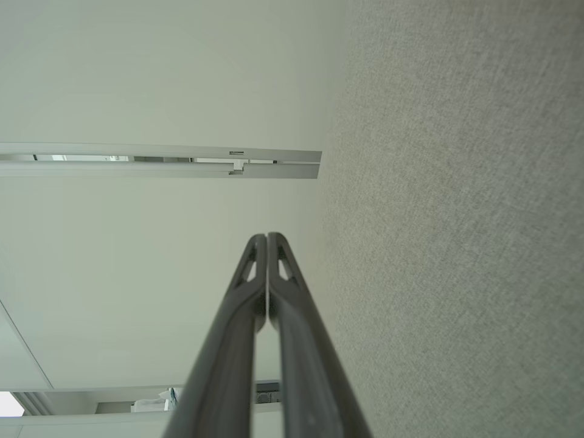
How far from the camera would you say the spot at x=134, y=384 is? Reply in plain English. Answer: Roughly 116 centimeters.
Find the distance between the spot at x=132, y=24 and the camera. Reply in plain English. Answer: Somewhere near 55 centimeters.
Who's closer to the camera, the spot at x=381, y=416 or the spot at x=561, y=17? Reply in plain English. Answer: Should be the spot at x=561, y=17.
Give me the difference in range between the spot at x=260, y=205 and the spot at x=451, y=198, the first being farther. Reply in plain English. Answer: I'd say 64 centimeters.
